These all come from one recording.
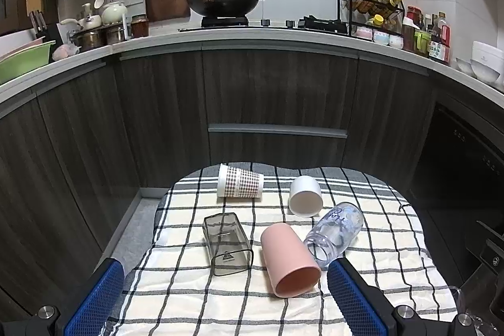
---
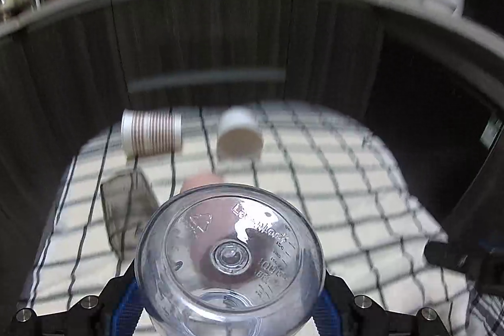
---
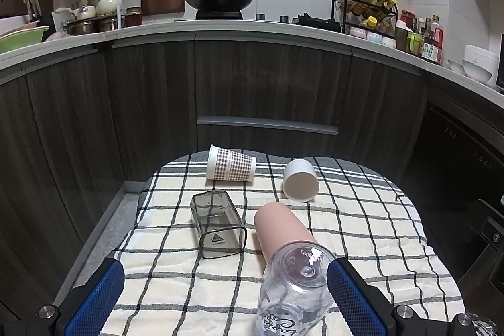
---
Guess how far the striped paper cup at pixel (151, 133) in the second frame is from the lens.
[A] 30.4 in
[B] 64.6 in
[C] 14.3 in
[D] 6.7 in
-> [C]
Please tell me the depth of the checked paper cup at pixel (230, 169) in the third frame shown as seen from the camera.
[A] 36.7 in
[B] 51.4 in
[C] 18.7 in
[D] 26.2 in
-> [C]
